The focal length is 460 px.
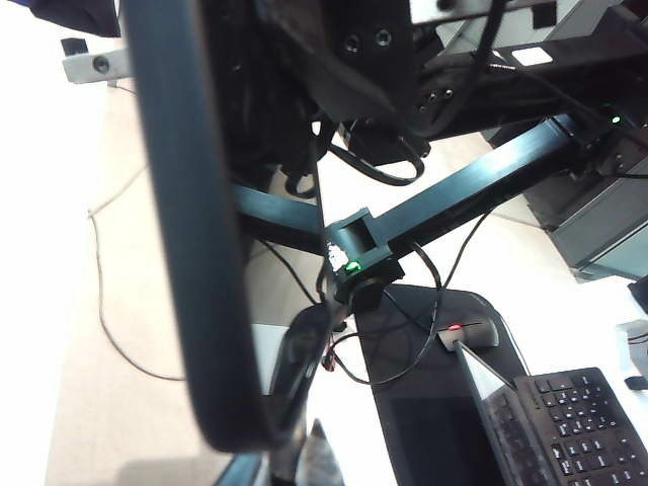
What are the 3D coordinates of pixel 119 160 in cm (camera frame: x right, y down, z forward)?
(-24.7, -9.8, 53.7)

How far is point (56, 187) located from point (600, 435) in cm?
72.6

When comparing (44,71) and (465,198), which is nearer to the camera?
(465,198)

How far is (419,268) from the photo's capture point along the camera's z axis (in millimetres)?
738

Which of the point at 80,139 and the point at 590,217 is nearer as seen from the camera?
the point at 80,139

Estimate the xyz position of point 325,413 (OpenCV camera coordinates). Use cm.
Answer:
(-0.7, 17.2, 46.7)

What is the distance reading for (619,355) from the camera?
34.45 inches

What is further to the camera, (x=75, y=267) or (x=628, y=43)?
(x=75, y=267)

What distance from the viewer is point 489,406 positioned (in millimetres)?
422

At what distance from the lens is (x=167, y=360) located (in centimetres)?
41.4

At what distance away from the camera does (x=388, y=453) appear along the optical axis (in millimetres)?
476

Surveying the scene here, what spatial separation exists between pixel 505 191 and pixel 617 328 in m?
0.678

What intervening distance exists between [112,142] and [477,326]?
0.536 metres

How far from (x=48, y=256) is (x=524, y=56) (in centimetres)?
43.2

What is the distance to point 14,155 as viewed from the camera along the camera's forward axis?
467 mm

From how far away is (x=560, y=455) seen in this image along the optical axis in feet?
1.880

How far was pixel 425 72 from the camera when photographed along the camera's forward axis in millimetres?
312

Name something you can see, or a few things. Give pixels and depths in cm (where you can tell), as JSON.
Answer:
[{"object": "phone", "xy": [191, 254]}, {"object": "keyboard", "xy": [578, 424], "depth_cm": 61.7}]
